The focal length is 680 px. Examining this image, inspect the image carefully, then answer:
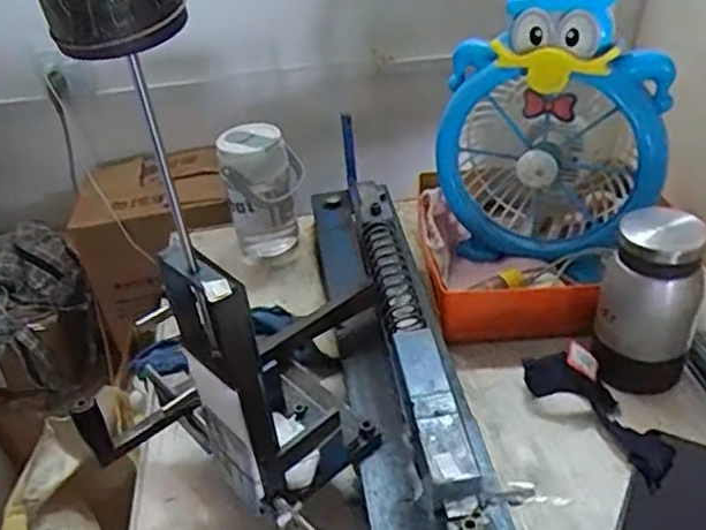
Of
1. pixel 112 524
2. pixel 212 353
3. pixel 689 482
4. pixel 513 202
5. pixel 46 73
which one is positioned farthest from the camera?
pixel 46 73

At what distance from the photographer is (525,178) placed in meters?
0.72

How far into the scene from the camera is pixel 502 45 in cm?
69.6

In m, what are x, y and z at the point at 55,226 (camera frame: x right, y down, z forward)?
(-0.551, -0.072, 1.237)

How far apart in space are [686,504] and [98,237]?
0.96 m

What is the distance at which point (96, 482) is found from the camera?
0.75 metres

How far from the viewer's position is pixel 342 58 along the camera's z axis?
1.26 metres

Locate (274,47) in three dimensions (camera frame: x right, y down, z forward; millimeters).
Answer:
(-135, -375, 1173)

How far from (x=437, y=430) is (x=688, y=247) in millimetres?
287

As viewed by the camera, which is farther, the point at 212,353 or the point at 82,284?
the point at 82,284

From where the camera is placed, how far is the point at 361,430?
54.4 centimetres

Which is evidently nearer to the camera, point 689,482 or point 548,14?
point 689,482

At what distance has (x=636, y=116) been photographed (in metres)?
0.68

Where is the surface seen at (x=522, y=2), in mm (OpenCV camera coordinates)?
(159, -247, 653)

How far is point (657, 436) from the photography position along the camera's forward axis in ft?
1.91

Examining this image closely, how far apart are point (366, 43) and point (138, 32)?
1.02m

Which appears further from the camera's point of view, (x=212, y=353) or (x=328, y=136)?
(x=328, y=136)

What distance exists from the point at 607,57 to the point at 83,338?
0.96 m

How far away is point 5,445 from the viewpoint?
132.8cm

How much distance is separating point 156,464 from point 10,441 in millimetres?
876

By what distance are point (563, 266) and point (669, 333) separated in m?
0.16

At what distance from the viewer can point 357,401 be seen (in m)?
0.58

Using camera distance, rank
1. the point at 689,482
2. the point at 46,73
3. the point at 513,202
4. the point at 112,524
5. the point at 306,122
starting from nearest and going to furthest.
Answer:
1. the point at 689,482
2. the point at 112,524
3. the point at 513,202
4. the point at 46,73
5. the point at 306,122
